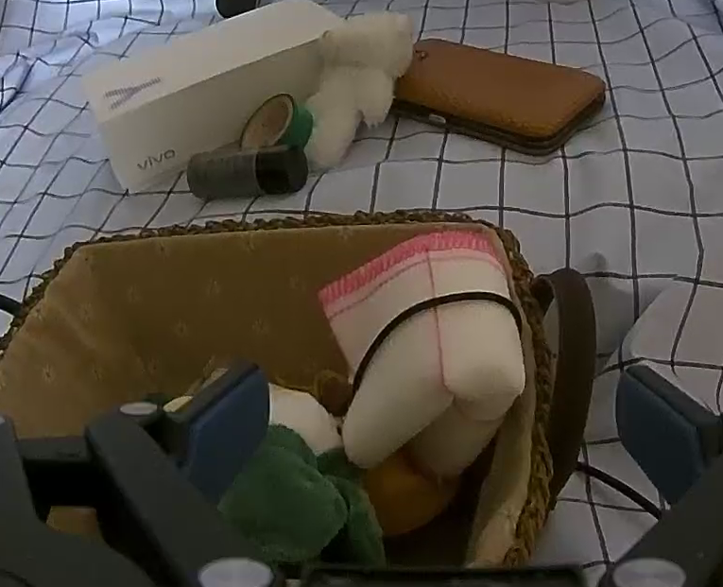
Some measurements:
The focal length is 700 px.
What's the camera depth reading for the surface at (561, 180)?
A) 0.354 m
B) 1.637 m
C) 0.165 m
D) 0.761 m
A)

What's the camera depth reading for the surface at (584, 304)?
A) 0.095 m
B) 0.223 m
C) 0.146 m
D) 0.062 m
B)

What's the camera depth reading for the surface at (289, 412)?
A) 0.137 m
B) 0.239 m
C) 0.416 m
B)

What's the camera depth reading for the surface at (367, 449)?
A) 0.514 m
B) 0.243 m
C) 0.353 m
B)

